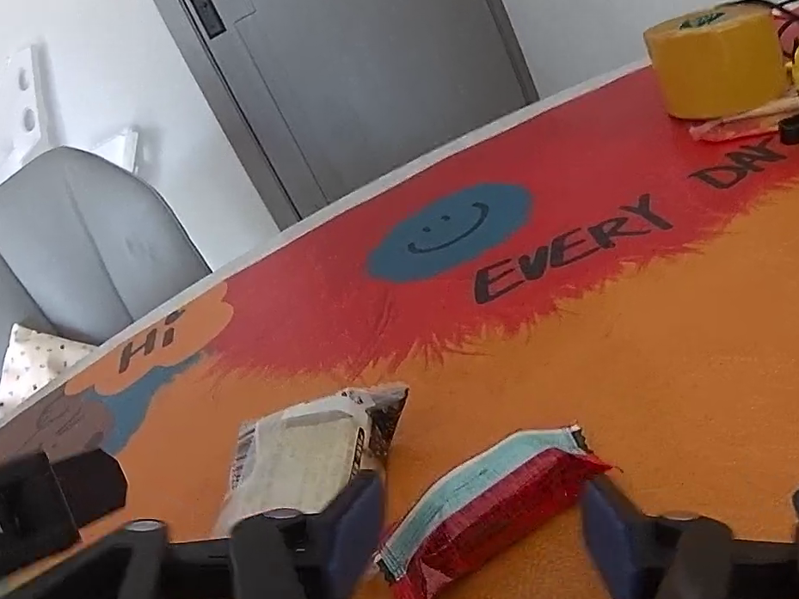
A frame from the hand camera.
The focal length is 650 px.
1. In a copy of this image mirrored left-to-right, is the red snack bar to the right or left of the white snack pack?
Left
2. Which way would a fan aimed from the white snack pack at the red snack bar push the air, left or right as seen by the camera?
Right
